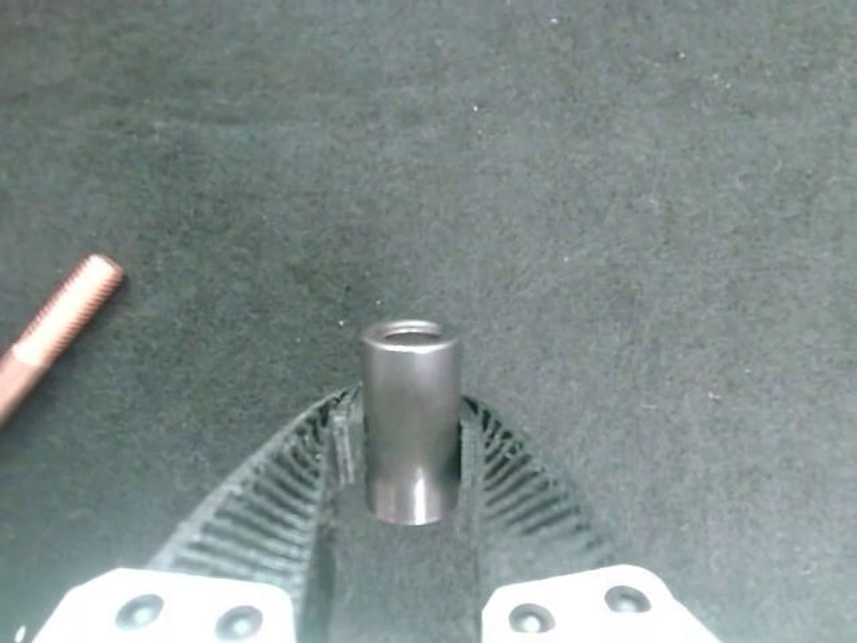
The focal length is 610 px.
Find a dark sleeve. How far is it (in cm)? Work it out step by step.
Location: (413, 362)
Opposite edges: (411, 320), (411, 524)
Size in pixels = 524 - 320 = 204 px
Real size ~ 3.8 cm
Distance from the camera = focal length * real size / size in pixels = 610 * 3.8 / 204 = 11.4 cm
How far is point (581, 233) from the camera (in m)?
0.157
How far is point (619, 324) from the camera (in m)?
0.155
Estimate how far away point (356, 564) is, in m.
0.159
